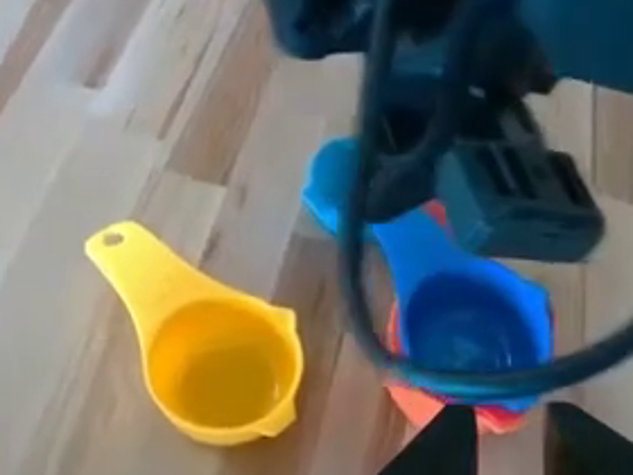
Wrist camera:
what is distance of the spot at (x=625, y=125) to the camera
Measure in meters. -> 0.518 meters
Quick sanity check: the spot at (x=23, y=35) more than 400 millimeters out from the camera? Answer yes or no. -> Yes
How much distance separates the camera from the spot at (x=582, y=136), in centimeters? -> 50.8 centimeters
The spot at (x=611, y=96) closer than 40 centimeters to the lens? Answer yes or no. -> No
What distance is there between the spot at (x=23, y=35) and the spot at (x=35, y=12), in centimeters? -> 2.0 centimeters
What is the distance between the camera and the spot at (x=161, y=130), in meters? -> 0.475 meters
